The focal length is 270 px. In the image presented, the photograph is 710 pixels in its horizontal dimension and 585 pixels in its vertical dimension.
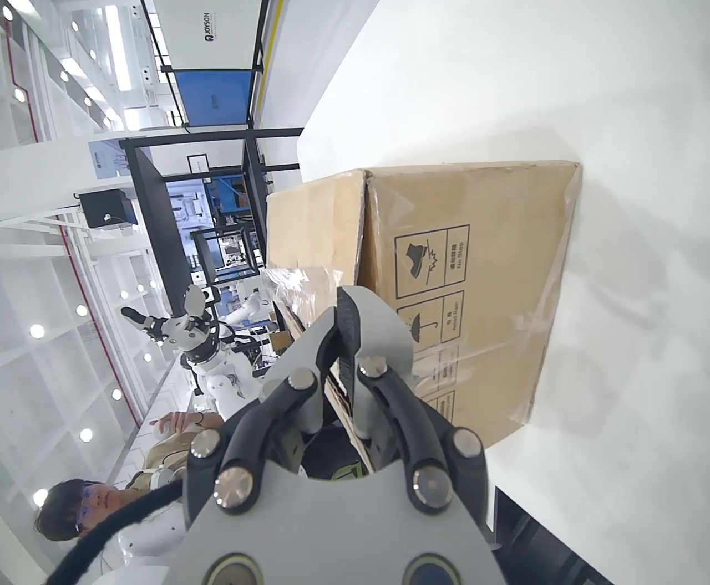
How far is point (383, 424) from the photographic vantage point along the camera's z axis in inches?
3.07

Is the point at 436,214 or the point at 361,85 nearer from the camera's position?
the point at 436,214

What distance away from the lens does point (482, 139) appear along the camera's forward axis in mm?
229

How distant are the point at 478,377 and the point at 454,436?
143mm

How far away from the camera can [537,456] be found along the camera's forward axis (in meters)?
0.254

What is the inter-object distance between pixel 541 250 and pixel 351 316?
152mm

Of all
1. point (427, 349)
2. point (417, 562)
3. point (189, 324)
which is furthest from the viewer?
point (189, 324)

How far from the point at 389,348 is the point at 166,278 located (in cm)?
87.9

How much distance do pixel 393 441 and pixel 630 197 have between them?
0.660ft

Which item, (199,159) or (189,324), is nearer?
(189,324)

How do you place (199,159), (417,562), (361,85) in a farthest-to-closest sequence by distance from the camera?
(199,159), (361,85), (417,562)

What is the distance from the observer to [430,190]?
0.415 feet

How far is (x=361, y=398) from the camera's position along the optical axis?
0.084m

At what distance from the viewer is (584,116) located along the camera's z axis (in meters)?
0.155

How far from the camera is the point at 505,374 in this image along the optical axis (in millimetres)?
206

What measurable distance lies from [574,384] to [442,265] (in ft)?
0.567

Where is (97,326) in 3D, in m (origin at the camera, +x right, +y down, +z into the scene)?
(-3.737, 0.533, 3.873)

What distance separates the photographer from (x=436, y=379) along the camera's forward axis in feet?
0.571

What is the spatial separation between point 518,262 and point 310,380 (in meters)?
0.157

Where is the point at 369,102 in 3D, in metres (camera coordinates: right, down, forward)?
(0.033, -0.273, 0.374)

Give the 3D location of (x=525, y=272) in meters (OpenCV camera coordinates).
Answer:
(0.120, -0.012, 0.174)

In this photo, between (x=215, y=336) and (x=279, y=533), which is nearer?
(x=279, y=533)

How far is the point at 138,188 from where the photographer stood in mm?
721
